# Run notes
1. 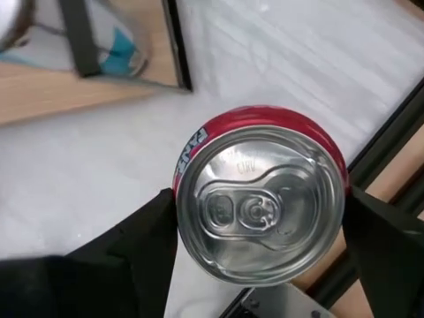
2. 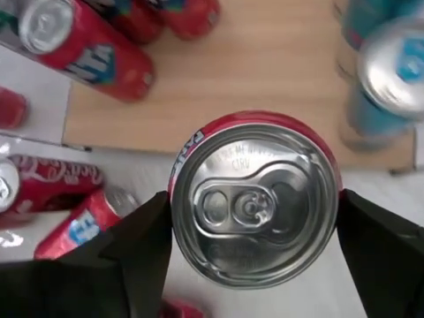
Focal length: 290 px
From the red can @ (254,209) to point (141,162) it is 32.4 centimetres.
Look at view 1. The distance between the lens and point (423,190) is 26.1 centimetres.
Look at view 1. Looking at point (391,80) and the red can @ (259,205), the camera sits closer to the red can @ (259,205).
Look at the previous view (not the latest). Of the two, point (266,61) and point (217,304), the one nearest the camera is point (266,61).
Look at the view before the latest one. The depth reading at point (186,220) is 9.9 centimetres.
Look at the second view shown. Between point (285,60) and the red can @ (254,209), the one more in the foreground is the red can @ (254,209).
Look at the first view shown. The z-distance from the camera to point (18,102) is 27.8 centimetres.
